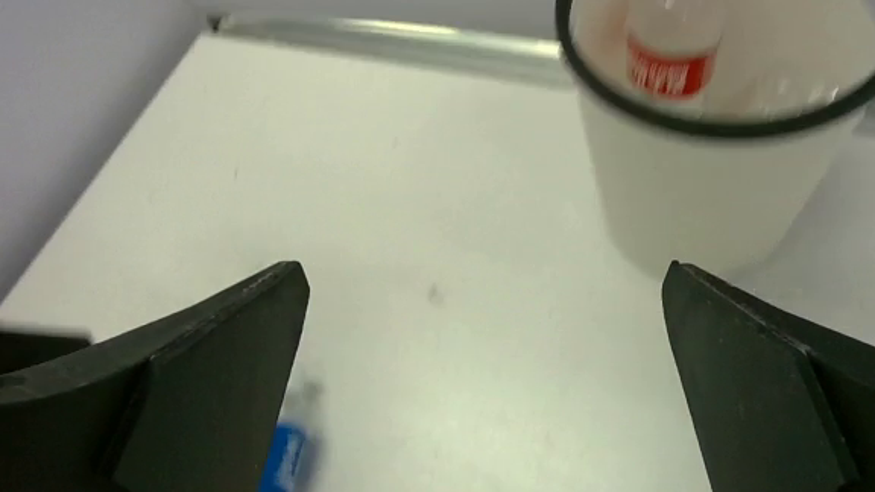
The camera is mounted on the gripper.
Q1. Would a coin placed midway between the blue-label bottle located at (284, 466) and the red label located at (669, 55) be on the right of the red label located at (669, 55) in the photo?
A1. No

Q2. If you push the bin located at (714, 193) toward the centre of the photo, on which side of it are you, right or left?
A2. Right

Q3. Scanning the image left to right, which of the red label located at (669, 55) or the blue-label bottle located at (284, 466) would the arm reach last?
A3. The red label

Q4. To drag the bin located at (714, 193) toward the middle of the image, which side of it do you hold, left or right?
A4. Left

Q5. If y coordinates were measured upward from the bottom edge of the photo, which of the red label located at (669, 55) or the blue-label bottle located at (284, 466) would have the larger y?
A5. The red label

